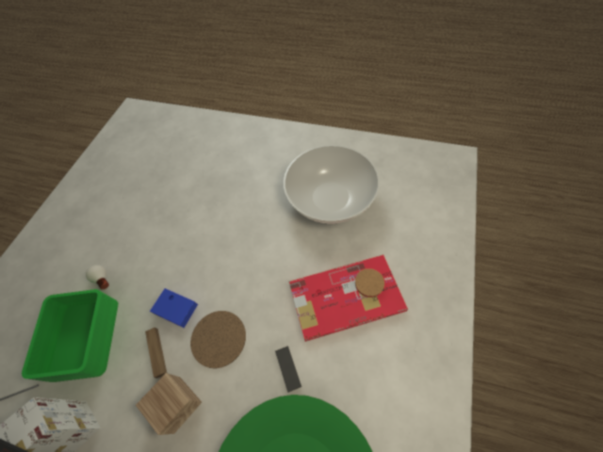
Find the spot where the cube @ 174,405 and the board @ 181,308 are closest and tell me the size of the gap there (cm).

8.1

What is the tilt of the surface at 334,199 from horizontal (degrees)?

0

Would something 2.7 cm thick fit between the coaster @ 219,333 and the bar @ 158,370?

Yes.

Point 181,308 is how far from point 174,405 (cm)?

16.3

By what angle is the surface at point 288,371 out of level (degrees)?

0

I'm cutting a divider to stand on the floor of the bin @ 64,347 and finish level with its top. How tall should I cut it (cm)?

5.1

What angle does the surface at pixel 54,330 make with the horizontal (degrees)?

90

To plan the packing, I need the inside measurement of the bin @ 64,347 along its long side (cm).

12.6

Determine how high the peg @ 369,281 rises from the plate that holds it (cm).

0.9

